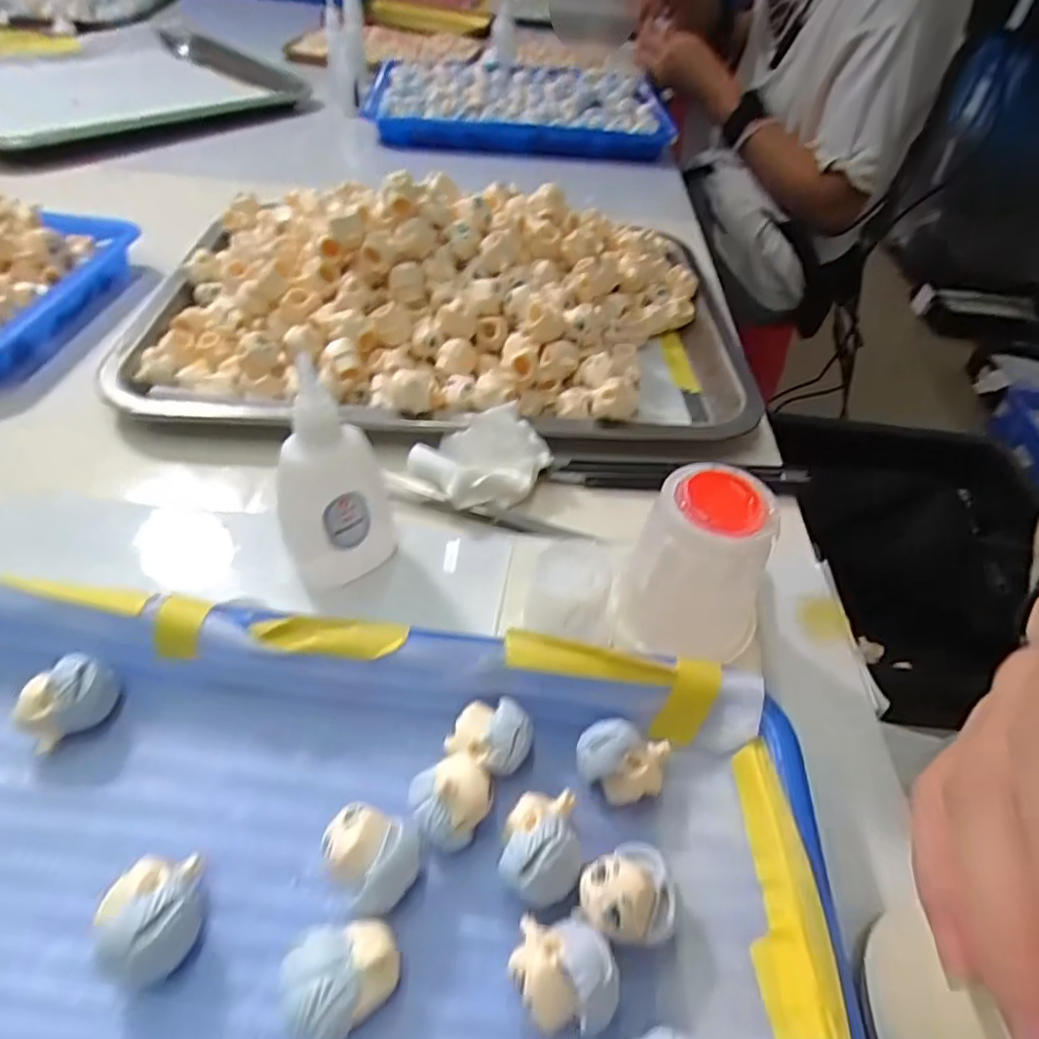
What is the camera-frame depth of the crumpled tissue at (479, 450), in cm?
30.2
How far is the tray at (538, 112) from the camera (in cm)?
73.5
